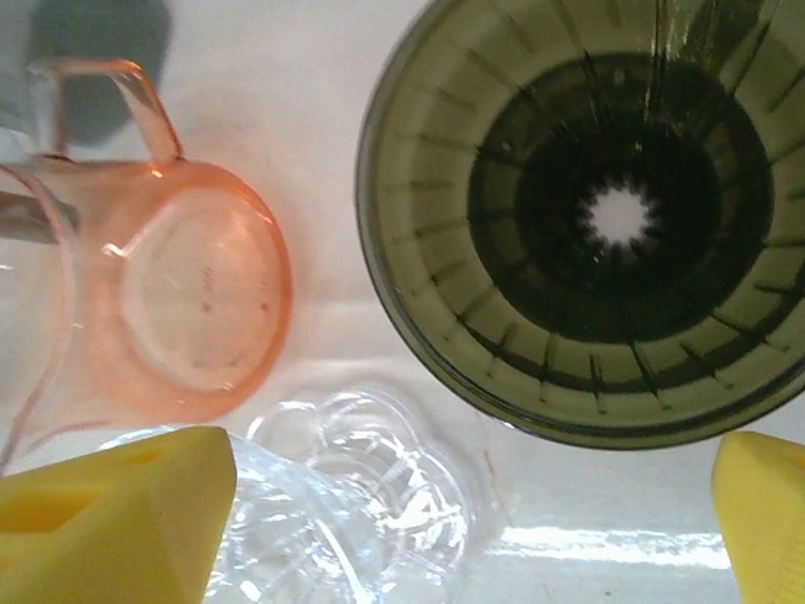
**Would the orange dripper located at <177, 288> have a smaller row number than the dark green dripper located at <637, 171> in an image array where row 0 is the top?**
No

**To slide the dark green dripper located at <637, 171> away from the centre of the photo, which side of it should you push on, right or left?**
Left

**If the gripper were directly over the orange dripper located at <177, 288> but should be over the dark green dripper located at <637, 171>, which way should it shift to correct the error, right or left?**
Right

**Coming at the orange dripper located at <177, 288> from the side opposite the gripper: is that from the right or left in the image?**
Left

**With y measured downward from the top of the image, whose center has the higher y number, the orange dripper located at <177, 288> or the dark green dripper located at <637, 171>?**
The orange dripper

